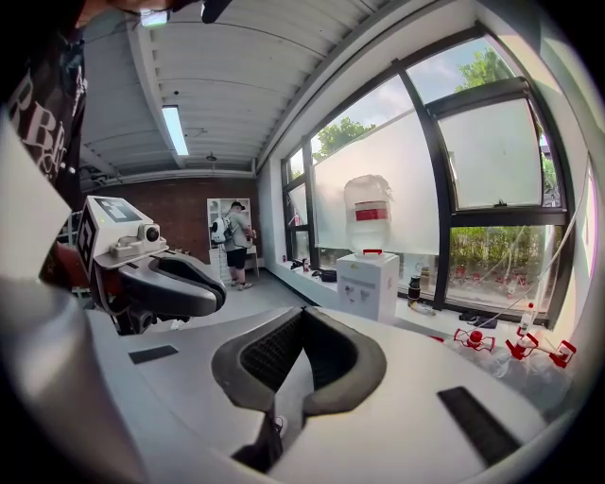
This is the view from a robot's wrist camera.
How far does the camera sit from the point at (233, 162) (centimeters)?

314.5 centimeters.

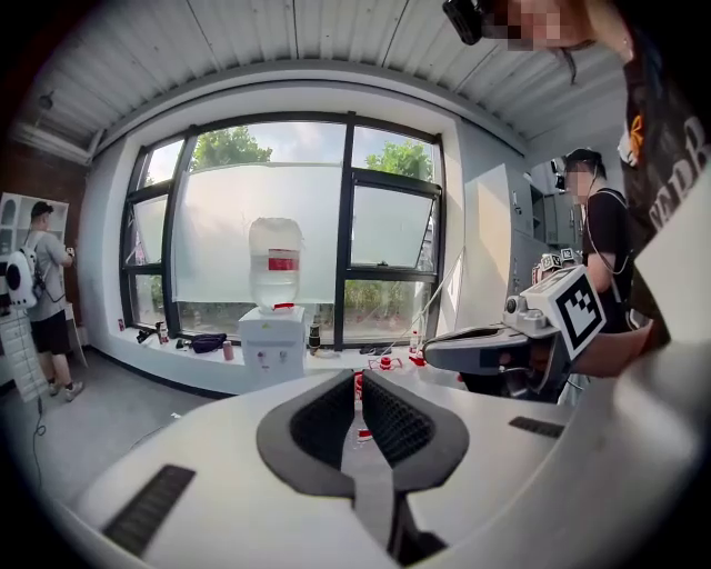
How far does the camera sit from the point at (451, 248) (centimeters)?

139.2 centimeters.

